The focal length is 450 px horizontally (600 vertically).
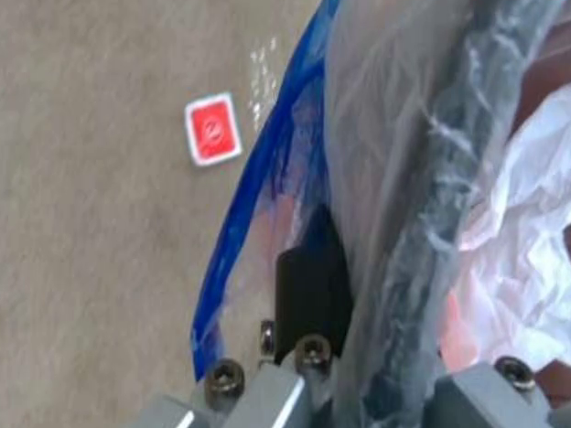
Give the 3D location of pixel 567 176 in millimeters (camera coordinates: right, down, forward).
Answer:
(112, -11, 175)

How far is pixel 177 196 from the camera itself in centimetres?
44.7

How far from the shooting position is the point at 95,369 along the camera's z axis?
0.418 meters

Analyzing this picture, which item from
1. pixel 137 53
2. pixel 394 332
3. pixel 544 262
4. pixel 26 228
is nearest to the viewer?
pixel 394 332

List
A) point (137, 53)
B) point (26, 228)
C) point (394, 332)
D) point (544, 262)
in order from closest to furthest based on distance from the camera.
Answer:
point (394, 332) → point (544, 262) → point (26, 228) → point (137, 53)

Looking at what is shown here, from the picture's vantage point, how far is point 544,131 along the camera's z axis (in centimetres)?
17.5

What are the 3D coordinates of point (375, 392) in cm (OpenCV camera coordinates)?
(1.7, 2.6, 8.5)

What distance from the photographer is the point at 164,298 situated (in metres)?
0.437

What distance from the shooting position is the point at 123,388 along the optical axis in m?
0.424

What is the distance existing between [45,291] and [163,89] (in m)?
0.183

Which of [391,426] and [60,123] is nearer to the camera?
[391,426]

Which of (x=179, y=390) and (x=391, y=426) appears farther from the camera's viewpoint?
(x=179, y=390)

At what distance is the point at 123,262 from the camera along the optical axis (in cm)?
42.8

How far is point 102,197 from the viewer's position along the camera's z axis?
1.401 feet

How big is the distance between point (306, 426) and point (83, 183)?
1.279 ft

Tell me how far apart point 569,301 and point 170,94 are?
38.4 centimetres

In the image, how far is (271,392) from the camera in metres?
0.086

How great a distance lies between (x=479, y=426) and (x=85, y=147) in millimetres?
423

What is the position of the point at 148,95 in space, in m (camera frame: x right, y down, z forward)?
(-0.137, -0.089, 0.453)

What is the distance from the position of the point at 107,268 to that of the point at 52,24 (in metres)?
0.182

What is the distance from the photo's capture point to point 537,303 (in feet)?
0.576

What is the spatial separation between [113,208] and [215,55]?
16.0 cm
